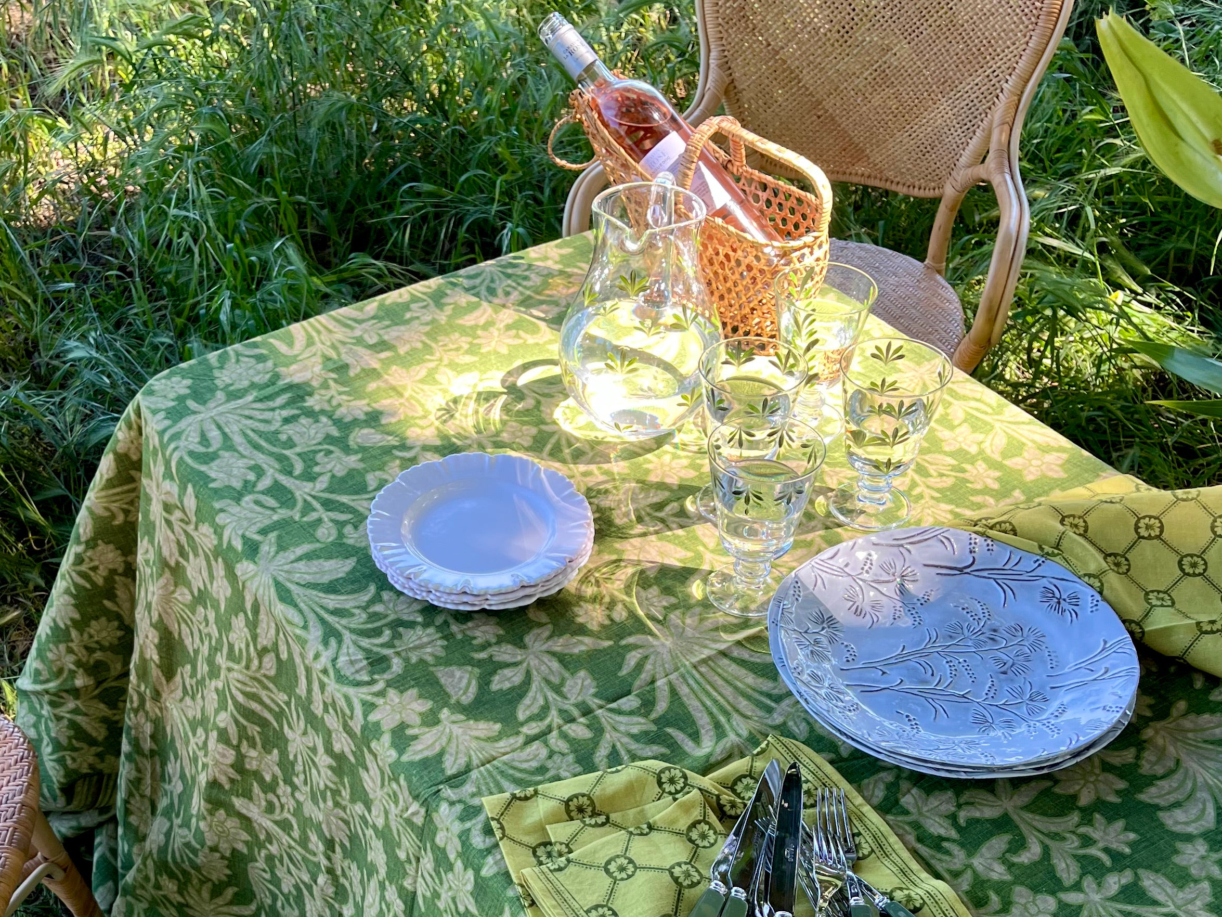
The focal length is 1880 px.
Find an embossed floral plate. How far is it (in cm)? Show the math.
Pixel: (953, 653)
Opposite edges: (769, 611), (1134, 691)
Apparent size = √((1134 − 769)² + (691 − 611)²) = 374 px
True size ≈ 27.2 cm
Depth = focal length × true size / apparent size = 1880 × 27.2 / 374 = 136.7 cm
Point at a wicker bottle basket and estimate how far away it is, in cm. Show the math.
Pixel: (721, 244)
Opposite edges: (580, 89), (813, 280)
Apparent size = √((813 − 580)² + (280 − 89)²) = 301 px
True size ≈ 26.2 cm
Depth = focal length × true size / apparent size = 1880 × 26.2 / 301 = 163.6 cm
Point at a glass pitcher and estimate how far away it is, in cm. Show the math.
Pixel: (641, 315)
Opposite edges: (631, 439), (658, 177)
Apparent size = √((658 − 631)² + (439 − 177)²) = 263 px
True size ≈ 22.0 cm
Depth = focal length × true size / apparent size = 1880 × 22.0 / 263 = 157.3 cm
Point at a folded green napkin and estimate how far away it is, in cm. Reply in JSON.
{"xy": [639, 904], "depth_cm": 121.0}
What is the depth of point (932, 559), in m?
1.44
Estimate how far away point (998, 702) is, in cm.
134.0
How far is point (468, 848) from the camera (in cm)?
129.0
